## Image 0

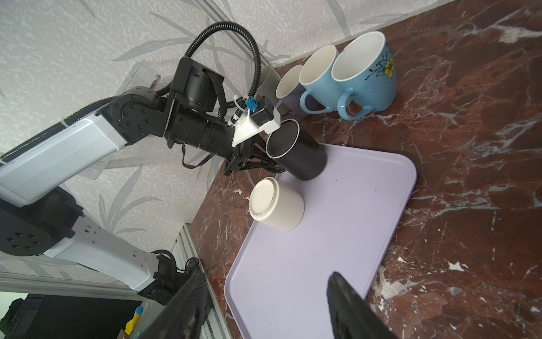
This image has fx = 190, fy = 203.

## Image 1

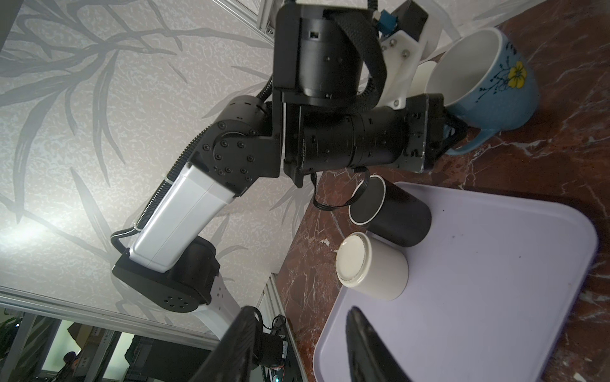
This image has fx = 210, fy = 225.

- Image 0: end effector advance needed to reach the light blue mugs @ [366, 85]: 25.4 cm
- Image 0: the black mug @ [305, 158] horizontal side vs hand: Right
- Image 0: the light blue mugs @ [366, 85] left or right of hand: Right
